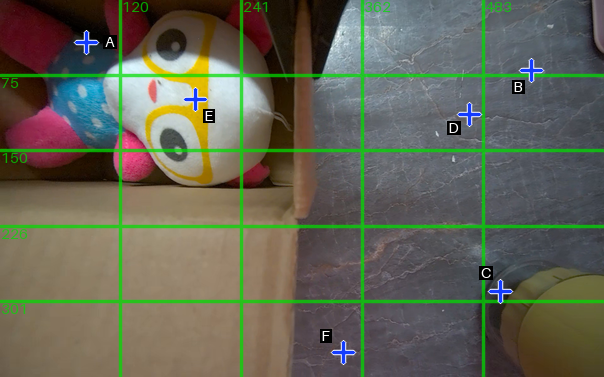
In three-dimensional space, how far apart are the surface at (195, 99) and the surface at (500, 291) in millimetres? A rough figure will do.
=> Approx. 307 millimetres
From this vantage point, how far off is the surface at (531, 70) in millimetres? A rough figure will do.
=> Approx. 207 millimetres
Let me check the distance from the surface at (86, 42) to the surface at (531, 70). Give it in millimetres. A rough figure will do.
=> Approx. 392 millimetres
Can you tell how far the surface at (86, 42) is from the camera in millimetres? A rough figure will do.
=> Approx. 163 millimetres
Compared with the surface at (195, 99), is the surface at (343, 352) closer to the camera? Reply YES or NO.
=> NO
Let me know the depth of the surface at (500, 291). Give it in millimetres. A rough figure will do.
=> Approx. 207 millimetres
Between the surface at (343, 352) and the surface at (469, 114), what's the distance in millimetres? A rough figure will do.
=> Approx. 271 millimetres
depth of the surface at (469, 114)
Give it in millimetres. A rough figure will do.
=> Approx. 213 millimetres
